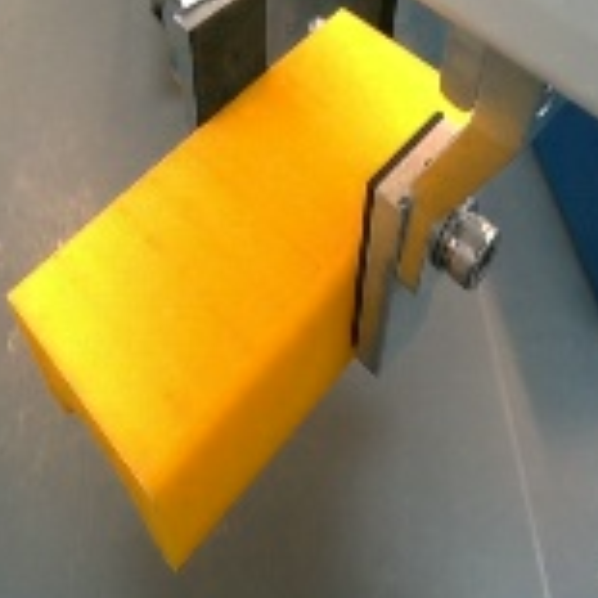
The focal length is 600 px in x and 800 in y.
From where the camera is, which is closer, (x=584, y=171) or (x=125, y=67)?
(x=584, y=171)

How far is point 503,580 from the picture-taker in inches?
6.97

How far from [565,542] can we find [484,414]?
39 millimetres

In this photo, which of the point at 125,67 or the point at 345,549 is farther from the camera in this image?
the point at 125,67

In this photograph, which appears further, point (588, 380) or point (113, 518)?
point (588, 380)

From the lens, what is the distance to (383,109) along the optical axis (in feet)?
0.492

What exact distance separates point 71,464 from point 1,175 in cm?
12.0

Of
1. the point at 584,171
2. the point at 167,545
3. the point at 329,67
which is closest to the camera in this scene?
the point at 167,545

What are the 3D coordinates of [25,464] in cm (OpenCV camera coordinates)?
(-9.1, 4.1, 19.3)

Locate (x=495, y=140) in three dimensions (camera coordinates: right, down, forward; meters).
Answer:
(0.034, -0.020, 0.108)

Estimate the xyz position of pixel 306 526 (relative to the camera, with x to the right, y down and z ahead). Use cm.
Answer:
(0.2, 5.3, 18.4)

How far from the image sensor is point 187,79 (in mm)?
149

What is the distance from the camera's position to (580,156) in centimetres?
23.7

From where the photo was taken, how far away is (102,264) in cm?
12.6

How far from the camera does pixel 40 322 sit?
11.9 centimetres

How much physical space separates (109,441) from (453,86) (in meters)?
0.079

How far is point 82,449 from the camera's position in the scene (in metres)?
0.196

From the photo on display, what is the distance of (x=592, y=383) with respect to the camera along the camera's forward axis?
0.699 feet

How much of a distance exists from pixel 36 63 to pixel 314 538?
0.232 meters

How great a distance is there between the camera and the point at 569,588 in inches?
6.94

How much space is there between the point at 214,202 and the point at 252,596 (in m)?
0.091

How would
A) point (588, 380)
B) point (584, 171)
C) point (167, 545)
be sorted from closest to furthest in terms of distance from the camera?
point (167, 545) < point (588, 380) < point (584, 171)

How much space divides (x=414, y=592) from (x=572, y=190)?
0.460 feet
